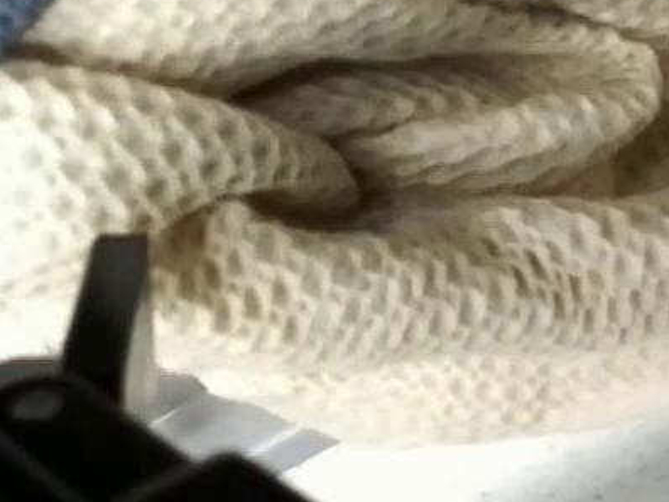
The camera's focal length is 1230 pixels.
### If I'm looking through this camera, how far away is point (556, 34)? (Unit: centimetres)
About 20.0 cm.

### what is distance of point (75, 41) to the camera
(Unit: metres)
About 0.173 m.

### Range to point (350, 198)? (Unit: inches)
About 7.9 in.

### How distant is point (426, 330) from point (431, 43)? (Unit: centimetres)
About 4.3 cm.

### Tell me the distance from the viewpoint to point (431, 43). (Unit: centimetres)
About 18.3 cm.

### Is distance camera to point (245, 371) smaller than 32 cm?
Yes.

